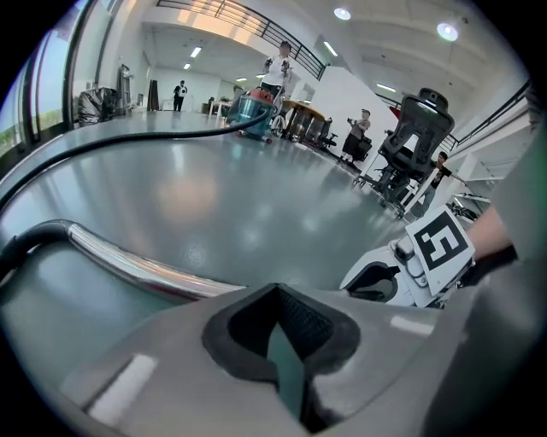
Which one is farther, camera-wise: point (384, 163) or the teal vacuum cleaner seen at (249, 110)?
Point (384, 163)
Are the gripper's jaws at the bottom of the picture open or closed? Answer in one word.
Open
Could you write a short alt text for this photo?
Fisheye view from a gripper over a shiny grey floor in a bright indoor space, with a hose in the foreground and several people in the background.
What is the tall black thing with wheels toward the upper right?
It's an office chair with a headrest.
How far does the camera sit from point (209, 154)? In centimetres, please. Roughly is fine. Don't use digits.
Forty-five centimetres
